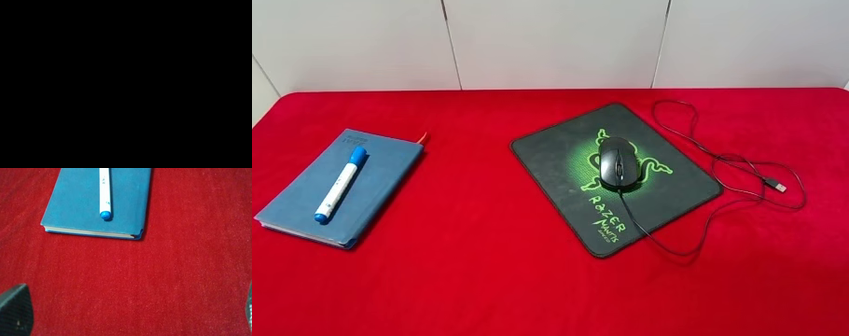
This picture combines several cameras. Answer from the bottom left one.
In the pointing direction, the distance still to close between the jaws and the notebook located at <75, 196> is 299 mm.
